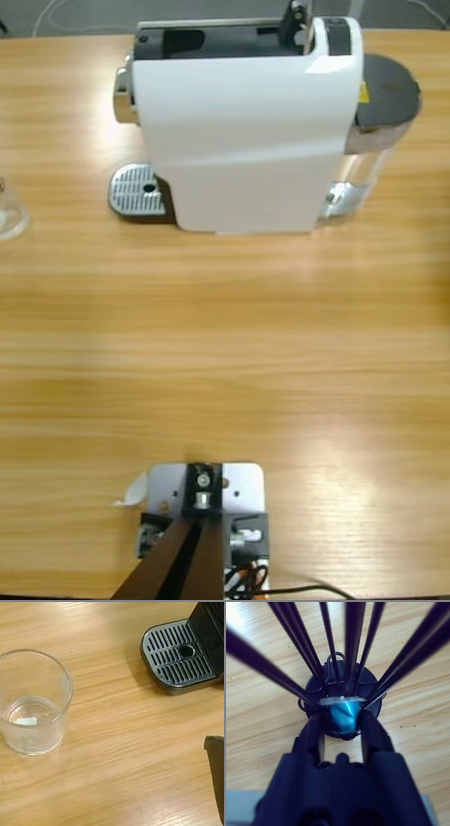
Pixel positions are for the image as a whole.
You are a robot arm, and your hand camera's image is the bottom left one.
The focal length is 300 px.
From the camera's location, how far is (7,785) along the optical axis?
28.4cm

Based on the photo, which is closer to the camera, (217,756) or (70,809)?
(217,756)

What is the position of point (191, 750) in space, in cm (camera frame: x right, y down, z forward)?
(9.3, 4.3, 34.7)

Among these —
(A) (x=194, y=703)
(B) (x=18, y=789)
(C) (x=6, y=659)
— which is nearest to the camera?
(C) (x=6, y=659)

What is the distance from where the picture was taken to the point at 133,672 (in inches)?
14.88

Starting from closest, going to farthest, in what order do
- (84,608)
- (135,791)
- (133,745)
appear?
1. (135,791)
2. (133,745)
3. (84,608)

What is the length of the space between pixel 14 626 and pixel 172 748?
234mm

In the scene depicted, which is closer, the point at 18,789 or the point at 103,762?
the point at 18,789

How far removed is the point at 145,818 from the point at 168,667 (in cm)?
17.4

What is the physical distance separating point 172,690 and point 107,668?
8.1cm

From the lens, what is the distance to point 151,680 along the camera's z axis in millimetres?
379

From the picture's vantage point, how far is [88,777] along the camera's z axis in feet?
1.003

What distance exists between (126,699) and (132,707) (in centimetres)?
1.2

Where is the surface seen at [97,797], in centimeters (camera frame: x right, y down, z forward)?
(-1.4, 8.6, 29.8)

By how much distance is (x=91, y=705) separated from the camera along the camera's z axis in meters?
0.346

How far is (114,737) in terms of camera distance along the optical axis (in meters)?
0.333

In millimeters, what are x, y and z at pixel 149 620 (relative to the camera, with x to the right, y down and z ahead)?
(48, -118, 419)

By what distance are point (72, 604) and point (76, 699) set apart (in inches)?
5.15

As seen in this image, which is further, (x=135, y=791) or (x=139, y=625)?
(x=139, y=625)

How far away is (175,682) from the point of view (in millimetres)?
355

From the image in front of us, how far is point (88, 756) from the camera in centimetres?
31.6

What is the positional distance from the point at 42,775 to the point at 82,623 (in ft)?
0.656

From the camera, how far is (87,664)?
0.368 meters
